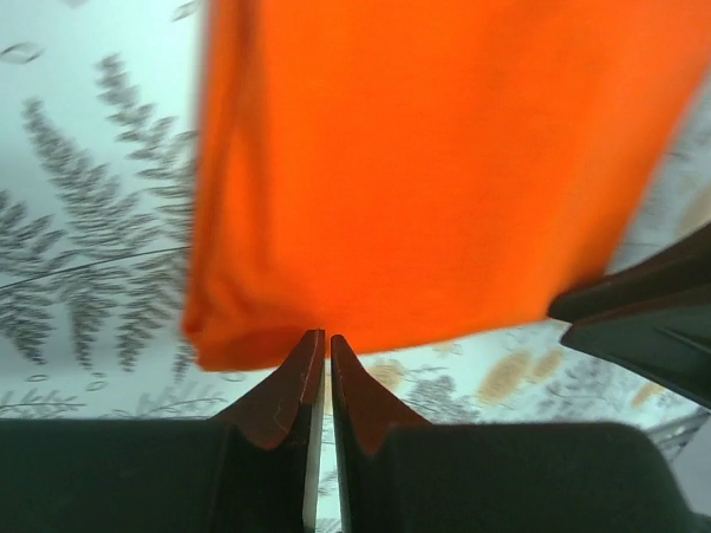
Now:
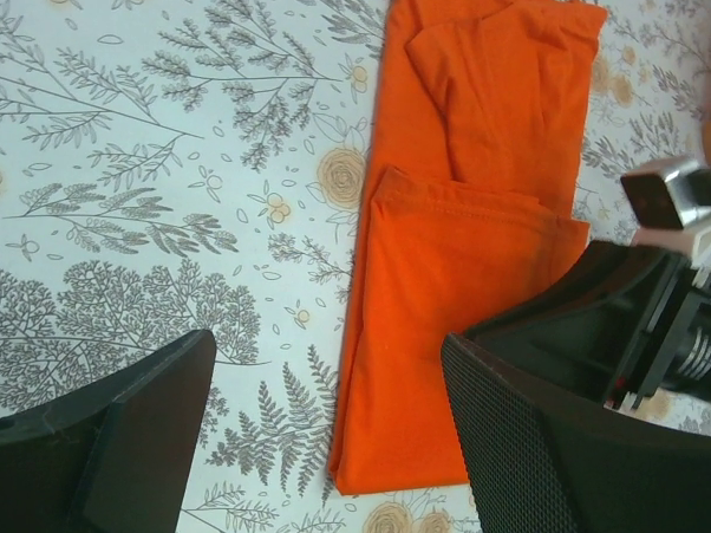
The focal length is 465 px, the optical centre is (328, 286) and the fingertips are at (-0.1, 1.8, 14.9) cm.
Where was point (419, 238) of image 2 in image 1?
out of view
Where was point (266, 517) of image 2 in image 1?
[55, 410]
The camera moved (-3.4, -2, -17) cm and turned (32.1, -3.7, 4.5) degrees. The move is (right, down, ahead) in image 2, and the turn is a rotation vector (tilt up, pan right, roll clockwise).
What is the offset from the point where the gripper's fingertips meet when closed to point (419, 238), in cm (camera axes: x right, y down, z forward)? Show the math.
In image 1: out of view, so can't triangulate
Depth by eye: about 31.4 cm
Right of the camera = (x - centre x) * depth / focal length = (419 - 328) * 31.4 / 465 = 6.1 cm
Down from the camera = (y - centre y) * depth / focal length = (238 - 286) * 31.4 / 465 = -3.2 cm
Offset = (right, down, depth) - fingertips = (6.1, -3.2, 31.4) - (-0.1, 1.8, 14.9) = (6.2, -5.0, 16.5) cm
If I closed now, would that point be between the fingertips? no
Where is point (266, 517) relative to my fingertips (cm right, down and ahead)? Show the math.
In image 1: (55, 410)
Lens distortion: small
Without the rotation = (55, 410) rotated by (-32.1, 3.7, -4.5) degrees = (17, 803)
Disparity in y = 803 - 517 = 286 px
Pixels from centre = 803 - 286 = 517 px
Depth = (focal length * move down - pixels from centre * move ahead) / disparity = (465 * (-2) - 517 * (-17)) / 286 = (-930 - (-8789)) / 286 = 7859 / 286 = 27.5 cm
Right of the camera = (x - centre x) * depth / focal length = (266 - 328) * 27.5 / 465 = -3.7 cm
Down from the camera = (y - centre y) * depth / focal length = (517 - 286) * 27.5 / 465 = 13.7 cm
Offset = (right, down, depth) - fingertips = (-3.7, 13.7, 27.5) - (-0.1, 1.8, 14.9) = (-3.6, 11.9, 12.6) cm
If I closed now, would that point be between the fingertips? no
